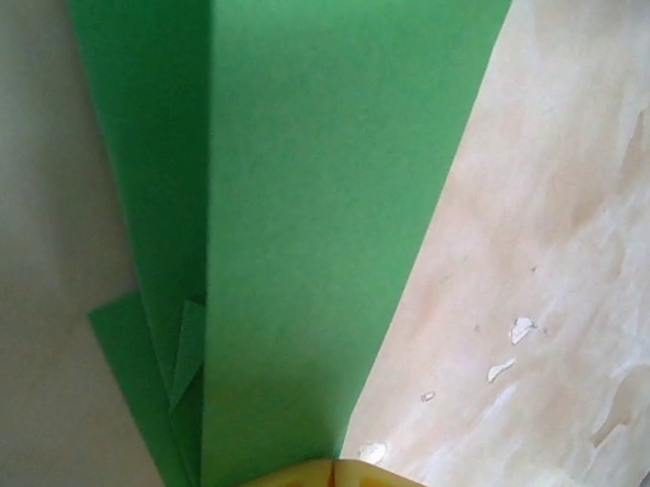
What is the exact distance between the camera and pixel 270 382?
7.1cm

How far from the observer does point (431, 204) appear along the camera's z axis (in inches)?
3.27

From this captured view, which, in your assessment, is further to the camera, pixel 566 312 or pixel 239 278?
pixel 566 312

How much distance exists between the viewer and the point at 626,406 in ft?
0.631

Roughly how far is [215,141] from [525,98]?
6.7cm

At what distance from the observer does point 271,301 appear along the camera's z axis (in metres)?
0.066

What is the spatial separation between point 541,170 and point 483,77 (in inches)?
1.14

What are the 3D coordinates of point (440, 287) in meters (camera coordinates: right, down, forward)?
(0.021, 0.008, 0.098)

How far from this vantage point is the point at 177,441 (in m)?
0.068

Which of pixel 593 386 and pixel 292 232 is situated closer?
pixel 292 232

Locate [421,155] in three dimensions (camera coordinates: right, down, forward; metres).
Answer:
(0.013, -0.012, 0.076)

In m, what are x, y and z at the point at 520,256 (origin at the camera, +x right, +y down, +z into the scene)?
(0.040, 0.003, 0.114)

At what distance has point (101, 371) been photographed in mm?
60

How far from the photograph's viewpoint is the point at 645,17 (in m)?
0.122

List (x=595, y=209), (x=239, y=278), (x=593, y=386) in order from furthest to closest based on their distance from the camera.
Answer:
1. (x=593, y=386)
2. (x=595, y=209)
3. (x=239, y=278)

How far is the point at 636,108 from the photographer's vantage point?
132mm

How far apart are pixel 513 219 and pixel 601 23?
0.138ft

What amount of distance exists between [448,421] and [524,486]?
5.8 cm

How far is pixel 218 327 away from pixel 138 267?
1.1 centimetres

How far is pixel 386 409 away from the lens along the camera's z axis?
9.8cm

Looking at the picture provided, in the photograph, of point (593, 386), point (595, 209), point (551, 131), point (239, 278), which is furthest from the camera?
point (593, 386)

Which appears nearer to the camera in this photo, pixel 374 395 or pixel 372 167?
pixel 372 167

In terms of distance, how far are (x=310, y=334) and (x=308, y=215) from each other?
1.7cm
